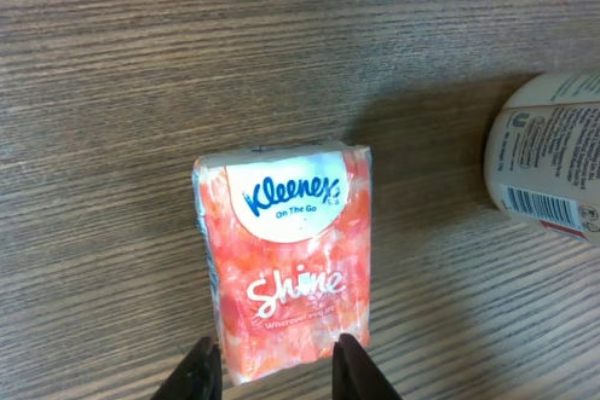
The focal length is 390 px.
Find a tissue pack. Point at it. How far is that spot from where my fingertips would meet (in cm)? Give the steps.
Where the fingertips would meet: pixel (276, 356), depth ≈ 9.5 cm
Tissue pack: pixel (286, 261), depth ≈ 11.8 cm
Ahead = object depth - fingertip depth = 11.8 - 9.5 = 2.3 cm
Right of the fingertips ≈ 0.3 cm
Down from the fingertips ≈ -2.1 cm
Total distance = sqrt(ahead^2 + right^2 + down^2) = sqrt(2.3^2 + 0.3^2 + (-2.1)^2) = 3.1 cm
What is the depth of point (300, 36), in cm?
13.2
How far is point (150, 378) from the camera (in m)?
0.147
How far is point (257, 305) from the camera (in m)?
0.118
